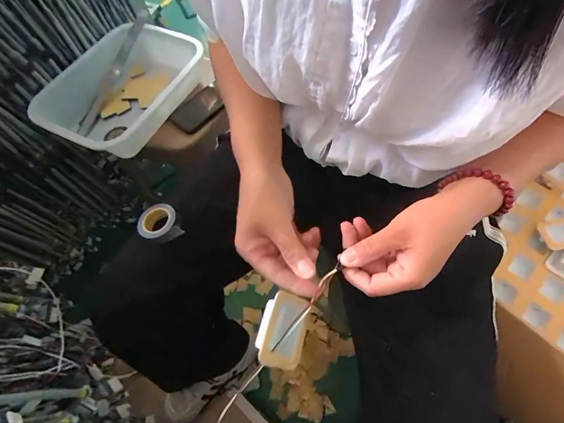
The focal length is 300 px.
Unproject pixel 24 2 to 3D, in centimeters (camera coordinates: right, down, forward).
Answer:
(-48.6, -39.6, 58.4)

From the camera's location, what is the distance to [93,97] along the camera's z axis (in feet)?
2.28

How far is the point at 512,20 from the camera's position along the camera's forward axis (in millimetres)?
156

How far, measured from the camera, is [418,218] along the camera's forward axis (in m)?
0.26

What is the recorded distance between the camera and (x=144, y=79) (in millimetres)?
732

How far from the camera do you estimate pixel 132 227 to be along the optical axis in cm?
105.9

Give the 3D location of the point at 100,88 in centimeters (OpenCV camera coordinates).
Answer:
(-41.0, -27.9, 69.5)

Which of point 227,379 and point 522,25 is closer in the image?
point 522,25

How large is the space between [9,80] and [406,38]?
2.483 feet

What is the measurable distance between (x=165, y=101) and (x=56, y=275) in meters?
0.59

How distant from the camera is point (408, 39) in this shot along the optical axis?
7.47 inches

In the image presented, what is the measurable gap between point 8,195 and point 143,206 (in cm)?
38.3

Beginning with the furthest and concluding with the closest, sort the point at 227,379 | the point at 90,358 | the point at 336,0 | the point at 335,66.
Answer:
the point at 227,379 > the point at 90,358 > the point at 335,66 > the point at 336,0

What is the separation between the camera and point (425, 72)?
0.21 m

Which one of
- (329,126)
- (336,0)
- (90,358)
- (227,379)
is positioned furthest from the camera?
(227,379)

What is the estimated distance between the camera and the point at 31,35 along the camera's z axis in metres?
0.60

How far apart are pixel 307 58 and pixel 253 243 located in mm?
164

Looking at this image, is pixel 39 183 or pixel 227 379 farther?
pixel 39 183

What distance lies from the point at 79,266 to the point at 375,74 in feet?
3.23

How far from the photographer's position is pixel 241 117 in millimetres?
319

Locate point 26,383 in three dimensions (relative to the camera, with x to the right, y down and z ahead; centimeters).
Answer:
(-37.7, 25.5, 45.6)

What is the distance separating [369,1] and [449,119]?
105 millimetres

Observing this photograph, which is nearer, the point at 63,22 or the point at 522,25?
the point at 522,25
